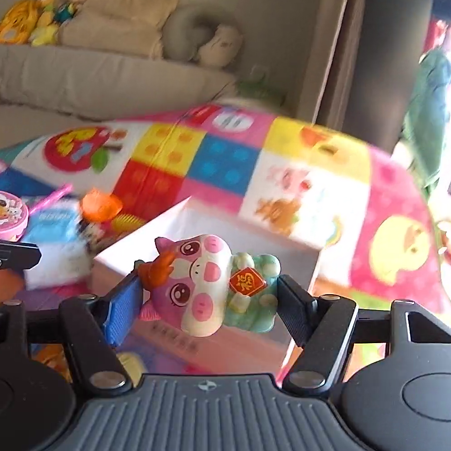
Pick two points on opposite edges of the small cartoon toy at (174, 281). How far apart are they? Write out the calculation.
Physical size ≈ 3.4 cm
Edge pixels: (140, 278), (228, 288)
Size in pixels = √((228 − 140)² + (288 − 278)²) = 89 px
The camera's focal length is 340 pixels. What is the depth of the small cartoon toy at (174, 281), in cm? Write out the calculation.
Depth = focal length × physical size / size in pixels = 340 × 3.4 / 89 = 13.0 cm
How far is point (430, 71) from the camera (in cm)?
113.6
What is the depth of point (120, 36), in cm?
116.3
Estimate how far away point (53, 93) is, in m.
1.23
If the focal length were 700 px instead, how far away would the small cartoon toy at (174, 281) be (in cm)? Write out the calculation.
Depth = focal length × physical size / size in pixels = 700 × 3.4 / 89 = 26.7 cm
